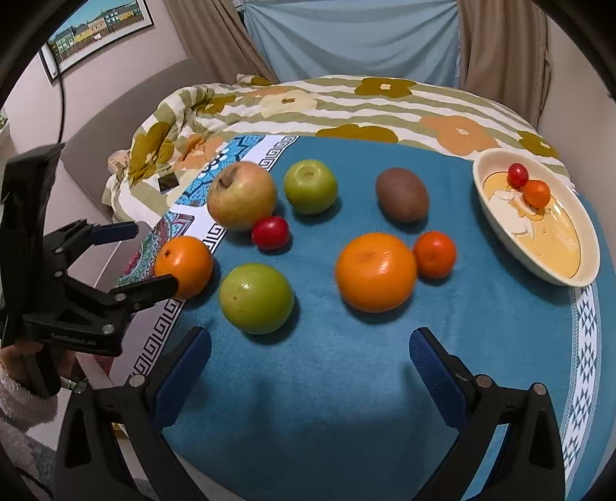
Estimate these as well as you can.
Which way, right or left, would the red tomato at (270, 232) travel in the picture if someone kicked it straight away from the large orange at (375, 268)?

left

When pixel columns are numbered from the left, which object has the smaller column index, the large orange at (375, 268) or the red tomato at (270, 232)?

the red tomato

